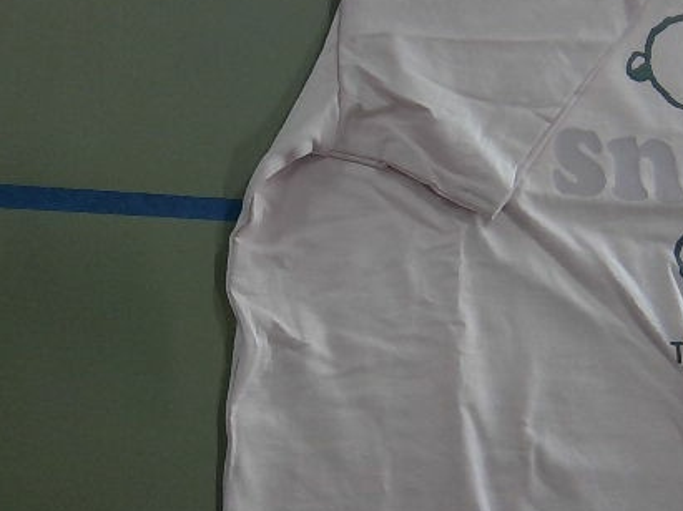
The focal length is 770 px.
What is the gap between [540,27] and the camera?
0.380 m

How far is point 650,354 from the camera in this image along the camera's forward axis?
349 mm

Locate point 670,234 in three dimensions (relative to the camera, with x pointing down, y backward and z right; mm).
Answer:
(-10, -364, 154)

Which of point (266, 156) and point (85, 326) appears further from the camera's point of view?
point (266, 156)

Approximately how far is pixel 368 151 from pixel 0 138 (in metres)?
0.155

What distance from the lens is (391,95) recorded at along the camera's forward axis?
35.5 cm

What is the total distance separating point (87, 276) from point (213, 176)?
6.7 centimetres

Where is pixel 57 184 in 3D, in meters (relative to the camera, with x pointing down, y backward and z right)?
(-0.029, -0.319, -0.117)

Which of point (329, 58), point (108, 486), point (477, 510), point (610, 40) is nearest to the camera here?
point (108, 486)

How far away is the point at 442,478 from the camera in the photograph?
0.318m

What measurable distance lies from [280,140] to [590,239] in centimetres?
14.9

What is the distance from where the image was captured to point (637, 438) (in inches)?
13.31

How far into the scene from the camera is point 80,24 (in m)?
0.338

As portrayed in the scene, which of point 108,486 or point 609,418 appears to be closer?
point 108,486

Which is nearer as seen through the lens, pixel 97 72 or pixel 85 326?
pixel 85 326

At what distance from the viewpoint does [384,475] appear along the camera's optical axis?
1.031 ft

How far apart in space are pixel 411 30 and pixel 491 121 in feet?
0.187

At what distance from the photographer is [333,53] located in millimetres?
356

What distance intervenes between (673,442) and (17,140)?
0.311 m

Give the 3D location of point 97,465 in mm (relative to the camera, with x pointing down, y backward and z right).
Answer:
(81, -296, -94)

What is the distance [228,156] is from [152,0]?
0.263 feet

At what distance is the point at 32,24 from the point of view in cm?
33.4

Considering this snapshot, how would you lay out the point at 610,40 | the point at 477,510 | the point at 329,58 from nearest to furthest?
the point at 477,510 → the point at 329,58 → the point at 610,40
